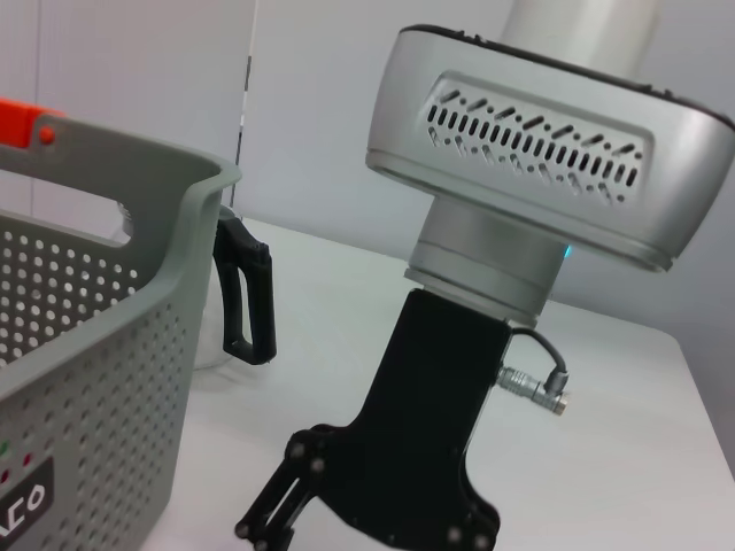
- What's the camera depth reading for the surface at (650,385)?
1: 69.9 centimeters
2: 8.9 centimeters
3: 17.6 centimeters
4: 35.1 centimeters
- 1
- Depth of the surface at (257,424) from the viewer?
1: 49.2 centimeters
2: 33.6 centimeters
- 1
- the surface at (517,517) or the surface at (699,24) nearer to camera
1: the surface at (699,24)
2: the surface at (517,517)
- 2
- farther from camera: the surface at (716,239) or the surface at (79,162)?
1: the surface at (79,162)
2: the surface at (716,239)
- 2
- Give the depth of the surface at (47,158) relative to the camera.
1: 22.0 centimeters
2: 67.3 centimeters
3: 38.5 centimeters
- 3
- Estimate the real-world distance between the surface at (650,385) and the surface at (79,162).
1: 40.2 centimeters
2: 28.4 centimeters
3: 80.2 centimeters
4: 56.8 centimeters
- 4
